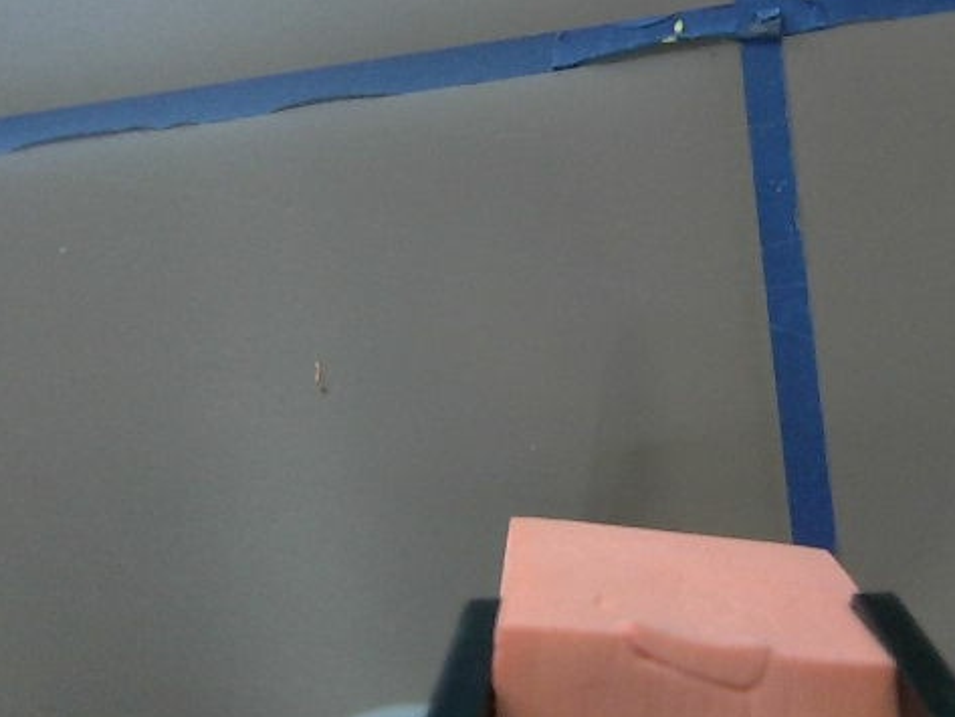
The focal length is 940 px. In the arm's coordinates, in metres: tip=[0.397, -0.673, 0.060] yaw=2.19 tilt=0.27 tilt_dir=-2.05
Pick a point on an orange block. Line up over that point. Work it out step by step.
Orange block: pixel (667, 659)
Going straight down, the gripper lands at: (678, 643)
Gap right in the picture ≈ 0.000 m
Gap up in the picture ≈ 0.006 m
Picture right, in the arm's axes = (cos(yaw), sin(yaw)) = (cos(2.19), sin(2.19)) = (-0.580, 0.814)
Picture up, in the arm's axes = (-sin(yaw), cos(yaw)) = (-0.814, -0.580)
Move = gap right · picture right + gap up · picture up = 0.000 · (-0.580, 0.814) + 0.006 · (-0.814, -0.580) = (-0.005, -0.003) m
New position = tip + move = (0.397, -0.673) + (-0.005, -0.003) = (0.392, -0.676) m
Length of the move = √((-0.005)² + (-0.003)²) = 0.006 m
Lined up already (within 0.02 m)? 0.006 < 0.02, so yes
